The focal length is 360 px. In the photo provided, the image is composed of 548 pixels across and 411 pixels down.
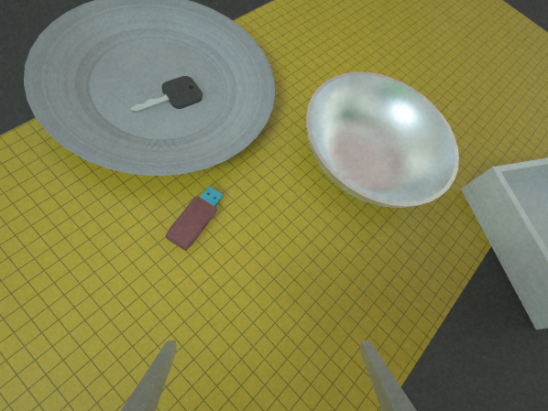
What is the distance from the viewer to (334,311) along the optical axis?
244 mm

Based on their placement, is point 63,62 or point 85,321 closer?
point 85,321

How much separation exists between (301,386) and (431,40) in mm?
374

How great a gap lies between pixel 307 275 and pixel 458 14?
385 mm

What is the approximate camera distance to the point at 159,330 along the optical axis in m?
0.215

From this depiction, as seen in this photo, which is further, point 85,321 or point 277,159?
point 277,159

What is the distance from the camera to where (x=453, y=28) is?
41.8 centimetres

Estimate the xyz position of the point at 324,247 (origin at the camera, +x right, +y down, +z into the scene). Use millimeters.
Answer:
(37, 30, 263)

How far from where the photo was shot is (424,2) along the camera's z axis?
1.410 ft

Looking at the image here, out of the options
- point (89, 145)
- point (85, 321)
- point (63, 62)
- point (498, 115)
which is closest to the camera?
point (85, 321)

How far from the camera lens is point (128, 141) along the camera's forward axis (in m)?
0.256

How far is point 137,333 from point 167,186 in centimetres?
9.9

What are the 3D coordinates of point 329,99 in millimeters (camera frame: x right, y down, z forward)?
(46, -87, 299)

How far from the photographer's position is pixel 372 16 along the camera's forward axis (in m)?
0.396

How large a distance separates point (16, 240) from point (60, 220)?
0.027m

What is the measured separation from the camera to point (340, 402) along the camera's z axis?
22.1 cm

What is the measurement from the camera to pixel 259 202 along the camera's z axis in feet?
0.876
